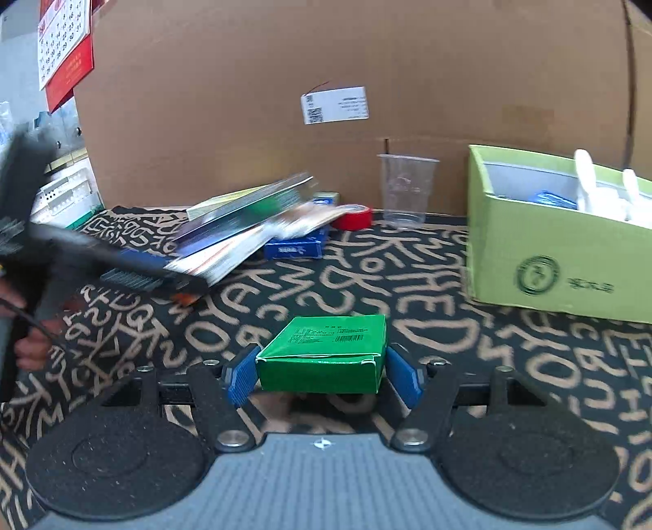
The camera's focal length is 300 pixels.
> Point (455, 65) vs point (445, 333), which is nearer the lens?
point (445, 333)
> Compare point (320, 162) with point (445, 302): which one is closer to the camera?
point (445, 302)
> Find the difference in distance from the camera, point (345, 118) versus point (84, 382).
about 0.151 m
> How far is point (84, 382) away from point (320, 162)?
about 0.357 m
> Judging from the image, how far is point (445, 333) from point (345, 118)?
about 0.270 m
> Distance of point (523, 115) from camera < 0.5 m?
yes
